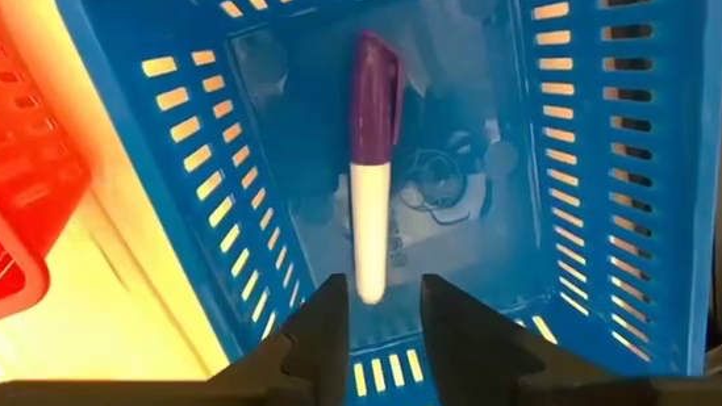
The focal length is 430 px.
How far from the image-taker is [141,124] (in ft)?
0.259

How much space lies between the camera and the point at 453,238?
0.511 feet

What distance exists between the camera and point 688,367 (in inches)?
4.35

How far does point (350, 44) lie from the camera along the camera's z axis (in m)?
0.128

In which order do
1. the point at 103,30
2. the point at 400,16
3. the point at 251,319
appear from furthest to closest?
the point at 400,16 → the point at 251,319 → the point at 103,30

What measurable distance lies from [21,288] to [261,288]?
54 millimetres

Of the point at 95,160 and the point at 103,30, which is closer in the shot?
the point at 103,30

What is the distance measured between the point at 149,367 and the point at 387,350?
95 millimetres

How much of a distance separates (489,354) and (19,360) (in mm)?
181

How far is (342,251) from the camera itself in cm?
15.3

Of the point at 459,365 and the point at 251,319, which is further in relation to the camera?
the point at 251,319

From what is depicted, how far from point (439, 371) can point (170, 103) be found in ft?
0.268

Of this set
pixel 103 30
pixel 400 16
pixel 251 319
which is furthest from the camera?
pixel 400 16

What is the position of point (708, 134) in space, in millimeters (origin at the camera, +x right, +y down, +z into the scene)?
(68, -13, 86)

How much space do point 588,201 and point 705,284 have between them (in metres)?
0.035

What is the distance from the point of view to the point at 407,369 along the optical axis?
0.164 meters

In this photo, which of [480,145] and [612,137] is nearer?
[612,137]

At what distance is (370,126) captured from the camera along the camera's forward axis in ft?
0.422

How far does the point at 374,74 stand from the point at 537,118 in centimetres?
5.5

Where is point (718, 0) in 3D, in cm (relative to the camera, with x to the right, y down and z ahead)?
(6.2, -3.5, 7.7)

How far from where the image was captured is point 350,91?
0.131 m

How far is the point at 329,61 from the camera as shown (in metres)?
0.129

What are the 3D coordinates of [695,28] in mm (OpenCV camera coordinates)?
(60, -31, 80)
